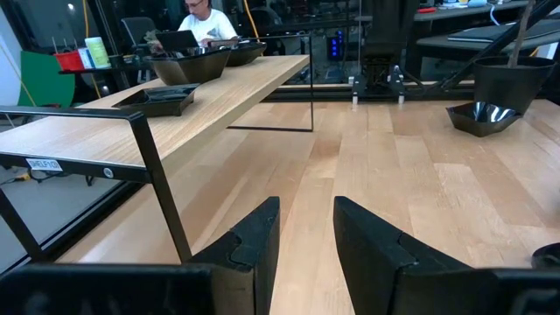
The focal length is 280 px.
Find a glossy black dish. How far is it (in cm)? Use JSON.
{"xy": [491, 117], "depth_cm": 52.1}
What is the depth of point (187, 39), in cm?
37.9
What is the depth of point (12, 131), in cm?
25.4
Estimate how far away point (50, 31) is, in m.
3.404
